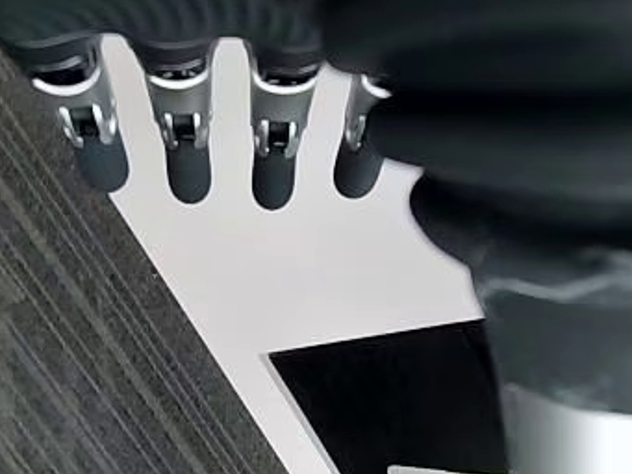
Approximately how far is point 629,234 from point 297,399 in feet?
1.886

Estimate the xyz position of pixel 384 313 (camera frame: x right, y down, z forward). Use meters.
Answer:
(0.054, 0.062, 0.462)

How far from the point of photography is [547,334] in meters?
0.066

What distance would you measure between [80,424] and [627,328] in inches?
23.84

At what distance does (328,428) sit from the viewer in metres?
0.594

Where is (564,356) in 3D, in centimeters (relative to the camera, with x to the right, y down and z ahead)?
(2.8, 1.4, 6.6)

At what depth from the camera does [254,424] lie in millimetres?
694

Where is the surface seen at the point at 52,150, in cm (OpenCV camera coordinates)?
(-28.6, -9.3, 62.0)

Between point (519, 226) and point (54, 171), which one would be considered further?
point (54, 171)

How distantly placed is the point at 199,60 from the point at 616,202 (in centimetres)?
10.7

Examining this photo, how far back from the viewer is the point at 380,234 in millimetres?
427

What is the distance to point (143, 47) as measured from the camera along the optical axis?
0.124 m

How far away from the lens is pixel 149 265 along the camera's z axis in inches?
25.87

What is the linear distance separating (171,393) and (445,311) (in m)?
0.361

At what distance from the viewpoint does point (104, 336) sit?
1.983 feet

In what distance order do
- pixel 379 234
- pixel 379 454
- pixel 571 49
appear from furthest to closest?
1. pixel 379 454
2. pixel 379 234
3. pixel 571 49

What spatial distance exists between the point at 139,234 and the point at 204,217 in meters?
0.140

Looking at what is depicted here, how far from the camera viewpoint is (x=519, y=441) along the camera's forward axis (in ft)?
0.257

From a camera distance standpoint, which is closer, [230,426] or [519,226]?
[519,226]

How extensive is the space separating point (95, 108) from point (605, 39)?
0.115 meters

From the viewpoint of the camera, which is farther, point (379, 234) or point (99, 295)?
point (99, 295)

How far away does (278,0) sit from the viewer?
2.62 inches

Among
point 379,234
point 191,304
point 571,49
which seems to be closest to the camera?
point 571,49
